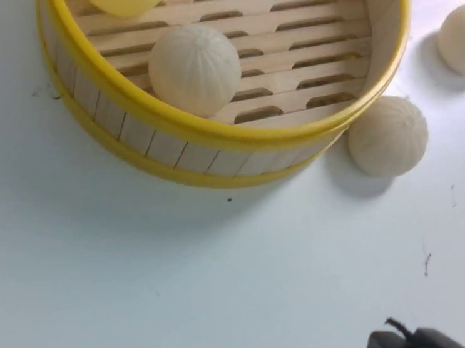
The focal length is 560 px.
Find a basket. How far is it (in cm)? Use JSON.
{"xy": [321, 47], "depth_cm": 36.3}
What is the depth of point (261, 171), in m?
0.338
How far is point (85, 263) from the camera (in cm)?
31.7
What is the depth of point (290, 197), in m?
0.360
